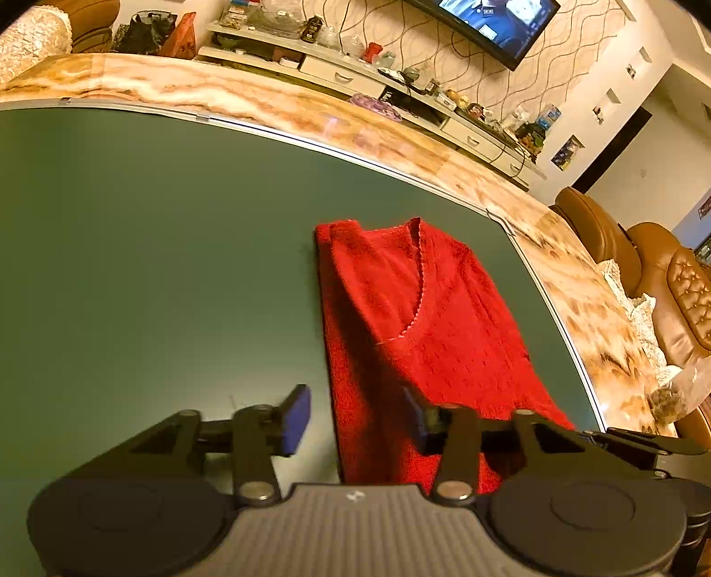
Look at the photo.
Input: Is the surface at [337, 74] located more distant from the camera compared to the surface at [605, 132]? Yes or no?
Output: No.
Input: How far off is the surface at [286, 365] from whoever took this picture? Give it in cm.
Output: 18.0
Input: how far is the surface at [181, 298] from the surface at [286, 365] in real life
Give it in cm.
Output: 7.2
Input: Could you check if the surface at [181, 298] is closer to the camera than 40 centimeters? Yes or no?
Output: Yes.
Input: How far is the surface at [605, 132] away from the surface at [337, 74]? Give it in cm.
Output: 235.5
